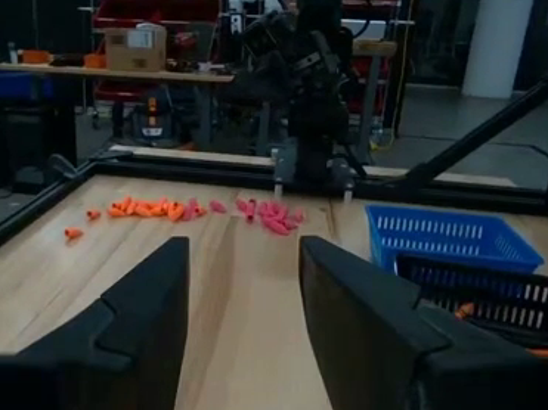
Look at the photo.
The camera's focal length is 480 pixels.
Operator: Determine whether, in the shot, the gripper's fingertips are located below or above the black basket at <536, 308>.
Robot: Above.
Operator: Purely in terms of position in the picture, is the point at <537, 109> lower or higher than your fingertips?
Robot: Higher.
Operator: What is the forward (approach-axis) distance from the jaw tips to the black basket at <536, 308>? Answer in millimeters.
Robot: 269
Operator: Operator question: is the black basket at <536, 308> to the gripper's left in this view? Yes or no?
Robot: No.
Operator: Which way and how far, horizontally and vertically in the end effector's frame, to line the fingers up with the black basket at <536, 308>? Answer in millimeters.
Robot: 286 to the right, 203 down
